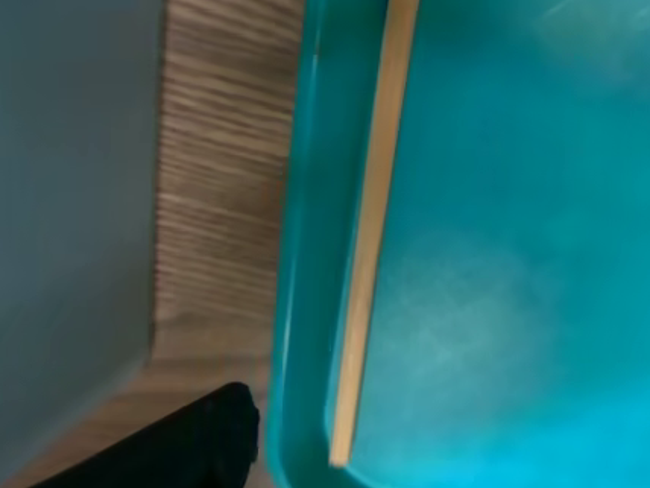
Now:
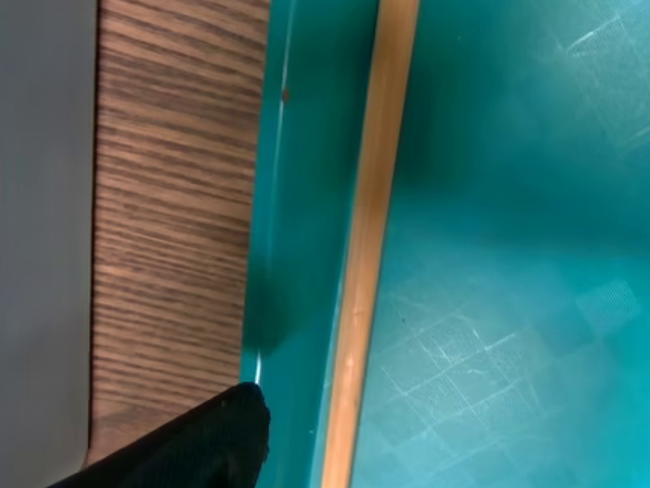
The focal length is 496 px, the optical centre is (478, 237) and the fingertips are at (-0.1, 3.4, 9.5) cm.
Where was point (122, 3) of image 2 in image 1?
out of view
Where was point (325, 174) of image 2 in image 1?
[348, 115]
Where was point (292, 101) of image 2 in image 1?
[323, 57]
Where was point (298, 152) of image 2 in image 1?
[324, 99]
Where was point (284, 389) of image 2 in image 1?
[311, 289]
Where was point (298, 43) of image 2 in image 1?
[328, 16]
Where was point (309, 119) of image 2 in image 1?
[335, 73]
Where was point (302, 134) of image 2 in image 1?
[328, 85]
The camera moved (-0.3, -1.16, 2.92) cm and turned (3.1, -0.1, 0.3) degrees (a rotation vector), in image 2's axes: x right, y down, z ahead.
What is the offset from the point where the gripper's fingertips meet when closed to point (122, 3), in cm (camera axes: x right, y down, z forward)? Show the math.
In image 1: out of view, so can't triangulate
Depth by eye ≈ 10.3 cm
Right of the camera = (x - centre x) · depth / focal length = (122 - 478) · 10.3 / 496 = -7.4 cm
Down from the camera = (y - centre y) · depth / focal length = (3 - 237) · 10.3 / 496 = -4.9 cm
From the fingertips = (right, down, depth) - fingertips = (-7.4, -4.9, 10.3) - (-0.1, 3.4, 9.5) = (-7.3, -8.3, 0.8) cm
If I closed now, would that point be between the fingertips? no
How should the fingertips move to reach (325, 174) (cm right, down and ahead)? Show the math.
In image 1: (348, 115)
Lens distortion: small
Corrected for the turn = (348, 115) rotated by (-3.1, 0.1, -0.3) degrees = (350, 144)
Shift in y = 144 - 174 = -30 px
Pixels from centre = 144 - 237 = -93 px
Depth = (focal length · move down - pixels from centre · move ahead) / shift = (496 · (-1.16) - (-93) · 2.92) / (-30) = (-575.36 - (-271.56)) / (-30) = -303.8 / (-30) = 10.1 cm
Right of the camera = (x - centre x) · depth / focal length = (325 - 478) · 10.1 / 496 = -3.1 cm
Down from the camera = (y - centre y) · depth / focal length = (174 - 237) · 10.1 / 496 = -1.3 cm
From the fingertips = (right, down, depth) - fingertips = (-3.1, -1.3, 10.1) - (-0.1, 3.4, 9.5) = (-3.0, -4.7, 0.6) cm
If I closed now, would that point be between the fingertips? no
